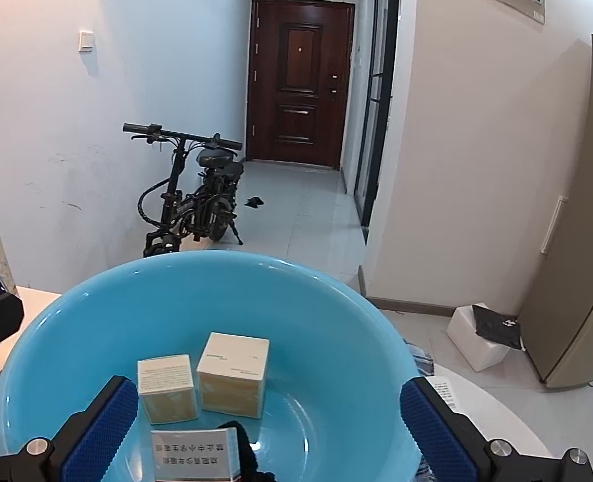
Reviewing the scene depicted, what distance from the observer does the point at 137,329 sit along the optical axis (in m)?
0.278

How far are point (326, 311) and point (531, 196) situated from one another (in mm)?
1498

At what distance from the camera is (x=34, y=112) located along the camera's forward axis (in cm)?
72.7

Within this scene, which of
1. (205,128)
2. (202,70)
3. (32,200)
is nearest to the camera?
(32,200)

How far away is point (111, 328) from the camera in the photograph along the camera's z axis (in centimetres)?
25.6

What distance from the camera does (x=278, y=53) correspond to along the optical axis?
3287 mm

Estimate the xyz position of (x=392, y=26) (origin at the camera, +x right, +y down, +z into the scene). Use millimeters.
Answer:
(675, -1476, 1741)

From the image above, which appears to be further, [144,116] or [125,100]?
[144,116]

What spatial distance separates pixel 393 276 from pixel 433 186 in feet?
1.588

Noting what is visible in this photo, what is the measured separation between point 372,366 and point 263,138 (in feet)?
12.568

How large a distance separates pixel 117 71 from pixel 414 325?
1871mm

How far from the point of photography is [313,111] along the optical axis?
11.775 feet

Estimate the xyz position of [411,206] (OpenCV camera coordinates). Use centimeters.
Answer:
(50.6, -16.0, 134.7)

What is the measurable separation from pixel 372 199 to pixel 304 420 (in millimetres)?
2292

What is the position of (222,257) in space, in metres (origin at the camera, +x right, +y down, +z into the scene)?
(-0.075, 0.016, 0.316)

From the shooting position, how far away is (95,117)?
1068mm

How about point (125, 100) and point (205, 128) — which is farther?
point (205, 128)

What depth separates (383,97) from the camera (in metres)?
2.076

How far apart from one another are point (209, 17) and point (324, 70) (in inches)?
66.34

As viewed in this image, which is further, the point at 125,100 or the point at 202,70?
the point at 202,70

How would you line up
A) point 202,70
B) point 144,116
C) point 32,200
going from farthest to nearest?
point 202,70 → point 144,116 → point 32,200

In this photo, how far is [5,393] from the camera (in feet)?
0.401

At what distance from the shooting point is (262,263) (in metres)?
0.315
